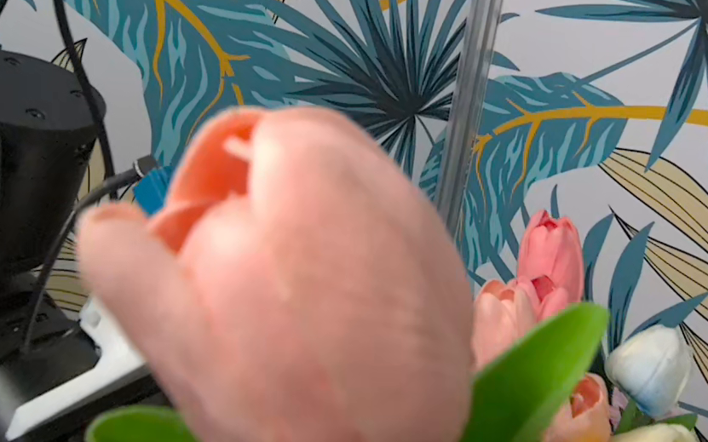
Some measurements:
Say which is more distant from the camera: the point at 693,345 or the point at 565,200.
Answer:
point at 565,200
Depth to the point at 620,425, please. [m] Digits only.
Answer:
0.301
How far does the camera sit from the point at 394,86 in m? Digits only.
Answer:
0.804
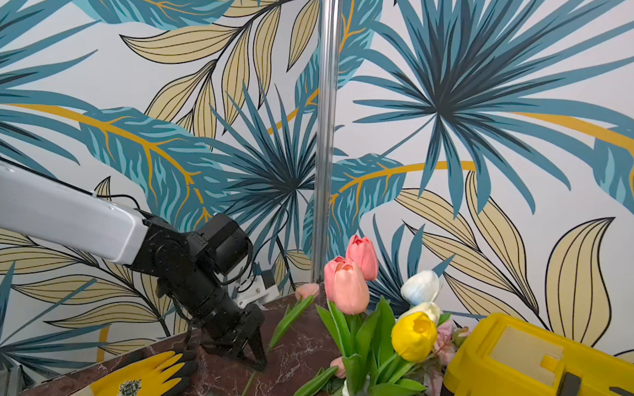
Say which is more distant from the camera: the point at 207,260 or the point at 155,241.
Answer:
point at 207,260
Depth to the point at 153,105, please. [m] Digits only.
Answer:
0.630
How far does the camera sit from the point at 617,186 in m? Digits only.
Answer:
0.500
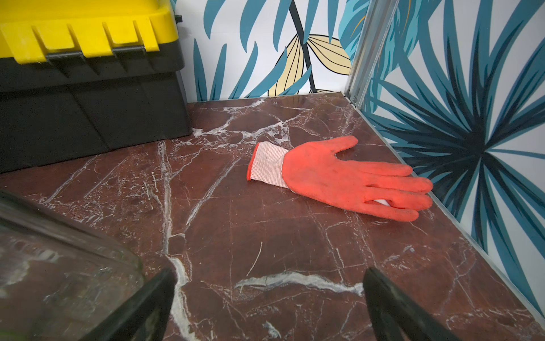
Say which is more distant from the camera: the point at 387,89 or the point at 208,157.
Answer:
point at 387,89
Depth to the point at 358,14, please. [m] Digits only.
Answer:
0.375
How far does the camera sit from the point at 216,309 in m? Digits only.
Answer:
0.165
